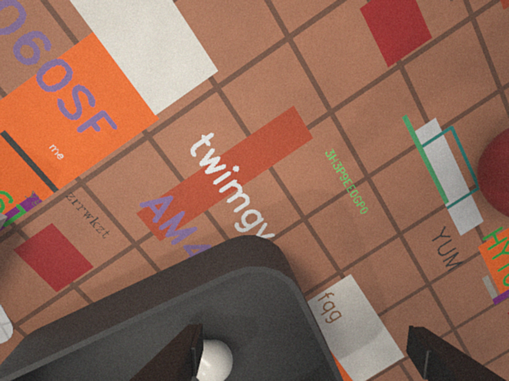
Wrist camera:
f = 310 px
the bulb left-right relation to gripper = left
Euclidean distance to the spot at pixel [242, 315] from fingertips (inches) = 4.2
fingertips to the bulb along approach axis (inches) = 2.4
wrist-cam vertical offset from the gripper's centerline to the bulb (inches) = down 2.7
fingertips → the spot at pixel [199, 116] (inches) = 5.4
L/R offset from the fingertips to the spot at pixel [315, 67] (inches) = right 0.6
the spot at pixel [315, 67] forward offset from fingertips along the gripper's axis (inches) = 3.6
